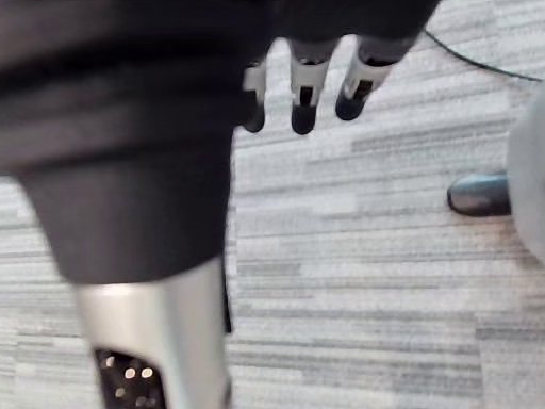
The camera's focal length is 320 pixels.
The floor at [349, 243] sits 0.56 m from the camera.
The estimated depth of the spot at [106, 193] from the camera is 0.04 m.
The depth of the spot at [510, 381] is 0.49 m.
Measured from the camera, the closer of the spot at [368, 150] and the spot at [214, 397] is the spot at [214, 397].
